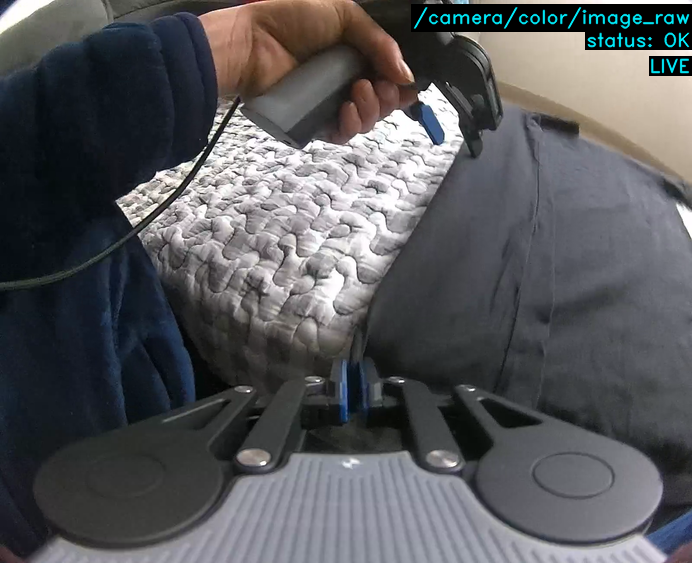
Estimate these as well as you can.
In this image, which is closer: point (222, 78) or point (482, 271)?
point (222, 78)
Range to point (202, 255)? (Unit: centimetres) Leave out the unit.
23.9
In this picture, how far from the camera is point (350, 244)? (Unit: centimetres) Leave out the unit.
23.3
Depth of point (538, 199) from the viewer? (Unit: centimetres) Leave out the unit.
26.6
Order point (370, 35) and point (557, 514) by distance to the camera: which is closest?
point (557, 514)
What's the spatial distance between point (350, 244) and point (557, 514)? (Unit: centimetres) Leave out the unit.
21.1
